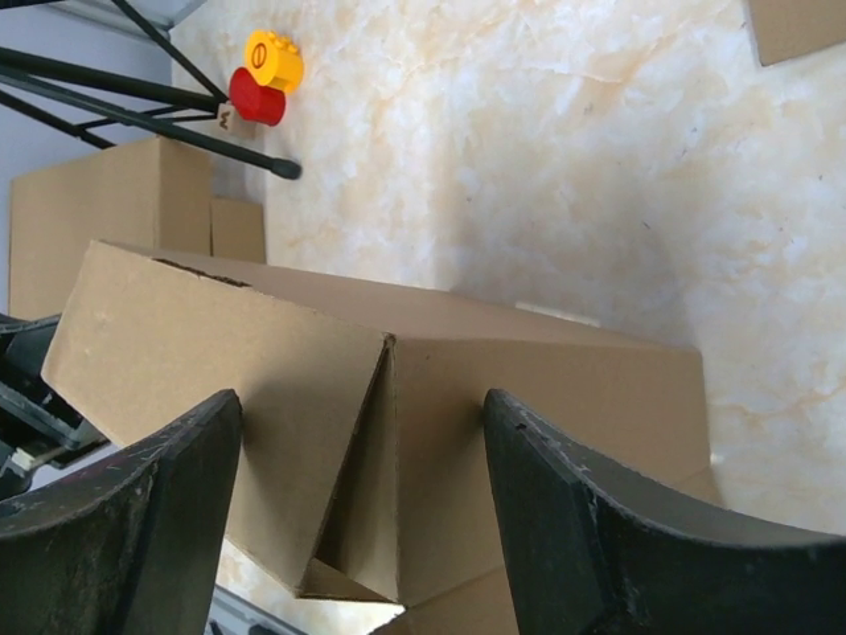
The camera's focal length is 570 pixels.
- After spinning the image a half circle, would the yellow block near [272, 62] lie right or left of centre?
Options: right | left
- right
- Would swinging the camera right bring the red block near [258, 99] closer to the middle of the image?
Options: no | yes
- no
